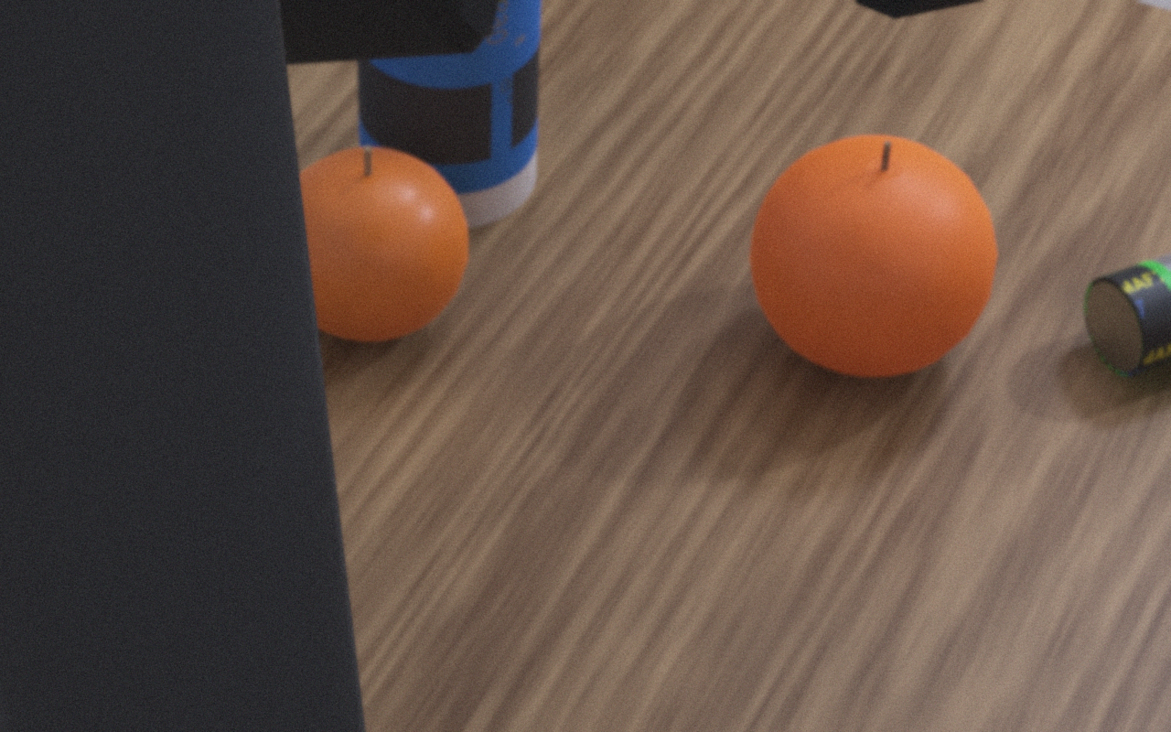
the spot at pixel (x=303, y=321) camera range ... 47.6 cm.
the spot at pixel (x=977, y=288) range from camera ... 89.1 cm.
the spot at pixel (x=356, y=554) behind the spot at pixel (x=208, y=605) (depth) ... 38.4 cm.
the spot at pixel (x=184, y=715) to the spot at pixel (x=316, y=70) straight line ... 56.9 cm.
